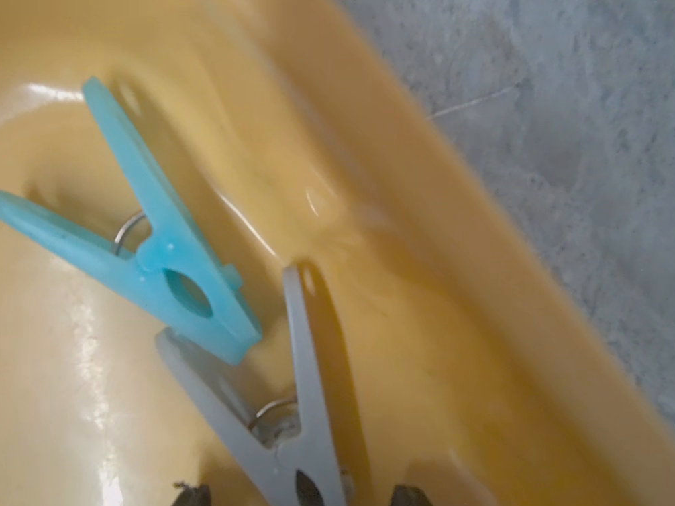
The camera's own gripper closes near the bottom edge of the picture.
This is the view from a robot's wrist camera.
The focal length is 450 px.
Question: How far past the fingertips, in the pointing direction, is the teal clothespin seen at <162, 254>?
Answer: 0.013 m

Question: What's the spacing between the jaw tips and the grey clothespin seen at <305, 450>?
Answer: 0.013 m

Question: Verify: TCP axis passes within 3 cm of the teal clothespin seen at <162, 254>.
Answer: no

